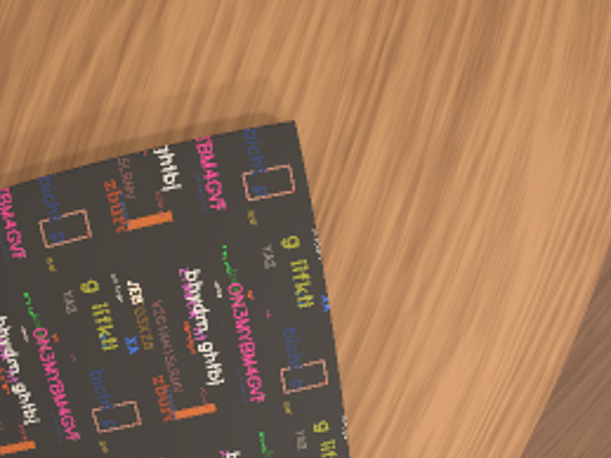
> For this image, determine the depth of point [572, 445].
Roughly 26.8cm.
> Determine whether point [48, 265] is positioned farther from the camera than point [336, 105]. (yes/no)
no
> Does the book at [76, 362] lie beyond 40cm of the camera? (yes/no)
no
